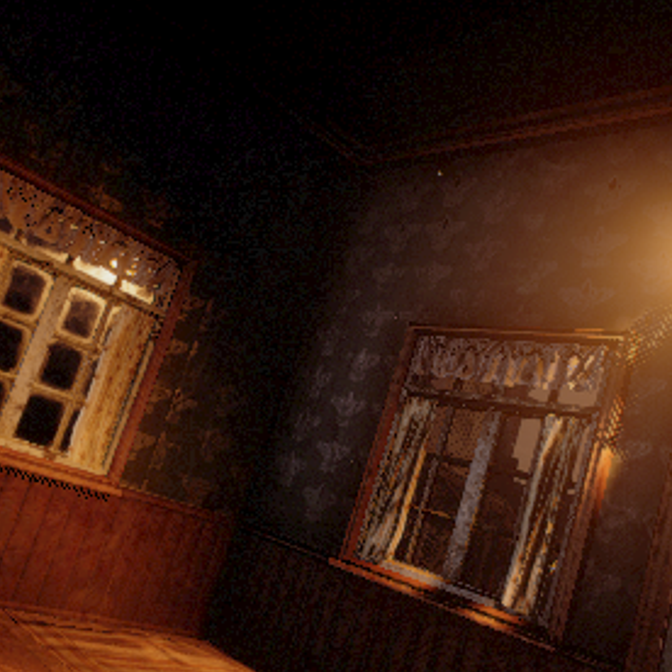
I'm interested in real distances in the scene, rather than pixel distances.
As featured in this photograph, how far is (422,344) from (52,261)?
7.73 ft

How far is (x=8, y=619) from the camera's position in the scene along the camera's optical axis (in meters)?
4.36

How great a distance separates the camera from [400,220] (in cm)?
579

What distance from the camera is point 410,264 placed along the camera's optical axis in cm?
554

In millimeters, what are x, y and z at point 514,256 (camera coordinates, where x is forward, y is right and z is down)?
(4900, 1118, -492)

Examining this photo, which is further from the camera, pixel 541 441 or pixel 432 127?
pixel 432 127

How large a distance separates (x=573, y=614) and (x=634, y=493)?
663 mm

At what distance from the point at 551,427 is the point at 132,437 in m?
2.61

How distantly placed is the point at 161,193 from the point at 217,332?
1.03m

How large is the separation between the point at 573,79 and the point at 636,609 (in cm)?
300

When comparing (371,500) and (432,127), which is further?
(432,127)

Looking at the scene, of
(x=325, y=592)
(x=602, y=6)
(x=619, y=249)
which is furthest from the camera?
(x=325, y=592)

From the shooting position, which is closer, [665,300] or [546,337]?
[665,300]

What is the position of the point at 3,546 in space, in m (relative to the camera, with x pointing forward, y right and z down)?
(4.54, -1.96, 1.24)

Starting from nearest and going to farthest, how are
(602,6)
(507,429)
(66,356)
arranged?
(602,6) → (507,429) → (66,356)

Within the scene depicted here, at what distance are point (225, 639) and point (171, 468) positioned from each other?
124cm

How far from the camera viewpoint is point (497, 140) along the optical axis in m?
5.26

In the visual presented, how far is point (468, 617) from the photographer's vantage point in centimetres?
402

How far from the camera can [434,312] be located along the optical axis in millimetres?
5196

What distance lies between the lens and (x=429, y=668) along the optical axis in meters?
4.18

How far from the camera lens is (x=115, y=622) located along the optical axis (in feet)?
16.5

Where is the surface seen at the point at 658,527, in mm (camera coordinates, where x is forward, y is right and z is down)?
(3587, 1483, 881)

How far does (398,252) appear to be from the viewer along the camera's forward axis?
568 cm
